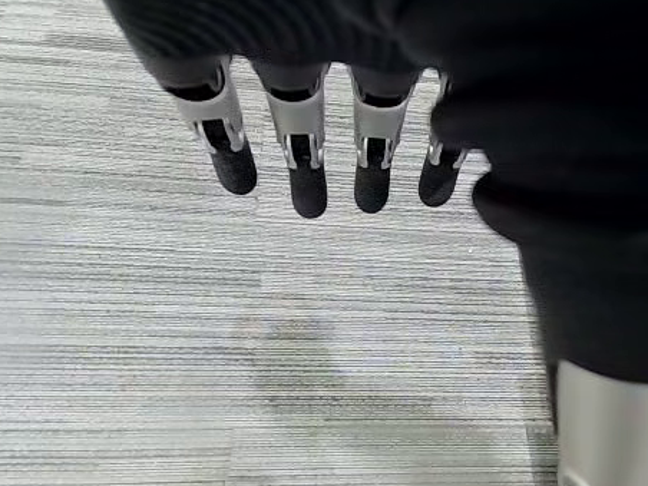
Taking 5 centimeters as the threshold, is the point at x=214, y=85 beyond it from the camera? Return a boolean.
true
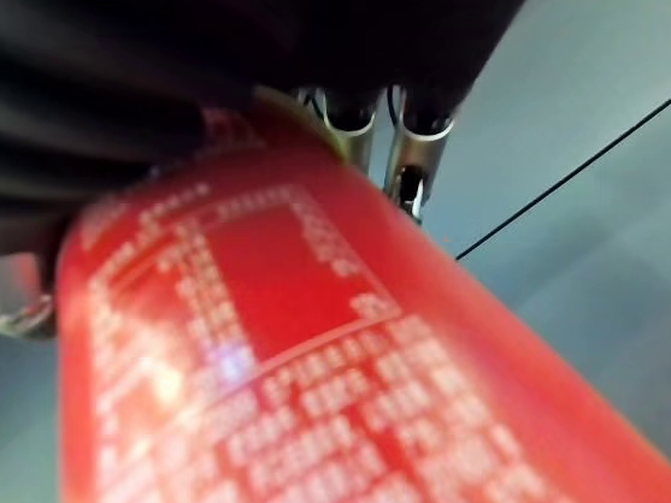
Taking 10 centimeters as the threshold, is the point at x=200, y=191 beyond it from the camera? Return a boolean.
false
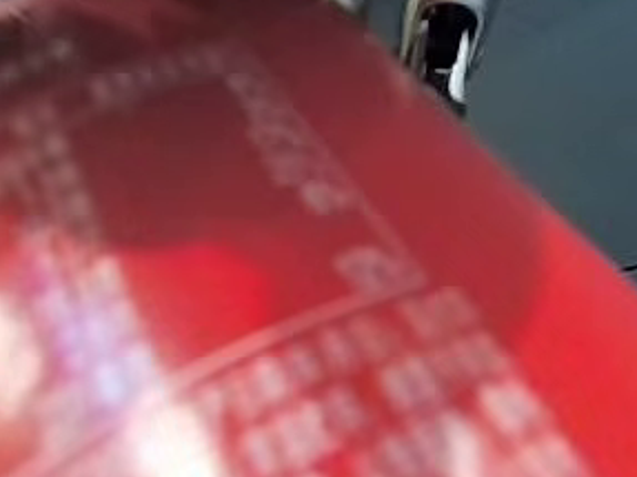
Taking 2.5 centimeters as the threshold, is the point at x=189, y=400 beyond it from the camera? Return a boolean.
true
